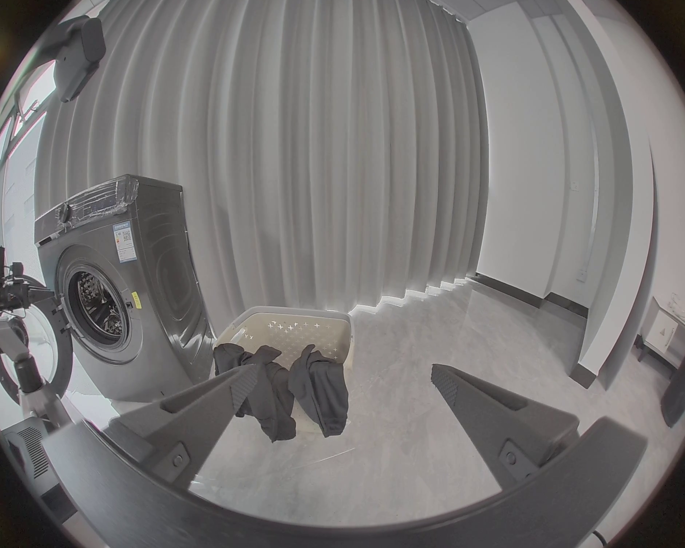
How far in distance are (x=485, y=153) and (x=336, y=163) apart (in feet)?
4.923

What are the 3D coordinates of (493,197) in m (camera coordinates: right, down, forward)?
(1.410, -0.713, 1.393)

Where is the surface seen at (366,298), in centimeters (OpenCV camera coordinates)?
(16.2, 16.4, 126.9)

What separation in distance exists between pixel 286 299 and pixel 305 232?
383mm

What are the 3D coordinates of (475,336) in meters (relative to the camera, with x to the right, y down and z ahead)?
(0.788, 0.375, 0.947)

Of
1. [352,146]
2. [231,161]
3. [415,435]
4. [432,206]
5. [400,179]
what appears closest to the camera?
[415,435]

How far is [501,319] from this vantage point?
1077 mm

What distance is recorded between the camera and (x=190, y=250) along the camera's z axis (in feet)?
2.398

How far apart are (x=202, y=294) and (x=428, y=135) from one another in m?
1.668

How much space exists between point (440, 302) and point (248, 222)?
1417 millimetres

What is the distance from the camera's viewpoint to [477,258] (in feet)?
5.475

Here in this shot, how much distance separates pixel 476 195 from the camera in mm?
1395

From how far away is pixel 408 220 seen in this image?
116.7 cm

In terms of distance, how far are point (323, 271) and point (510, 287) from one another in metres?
1.709

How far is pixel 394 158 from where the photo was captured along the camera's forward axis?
1.023m

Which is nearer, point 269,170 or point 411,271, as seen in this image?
point 269,170

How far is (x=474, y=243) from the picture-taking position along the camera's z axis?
5.257 ft

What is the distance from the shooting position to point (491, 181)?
1.363 m

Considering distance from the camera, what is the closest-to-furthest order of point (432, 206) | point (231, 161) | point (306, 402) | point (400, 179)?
point (306, 402) < point (231, 161) < point (400, 179) < point (432, 206)

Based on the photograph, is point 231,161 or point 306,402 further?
point 231,161

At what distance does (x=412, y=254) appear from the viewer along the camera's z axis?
4.366ft

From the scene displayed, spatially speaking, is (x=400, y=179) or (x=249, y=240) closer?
(x=249, y=240)

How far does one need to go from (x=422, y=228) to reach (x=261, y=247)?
41.36 inches
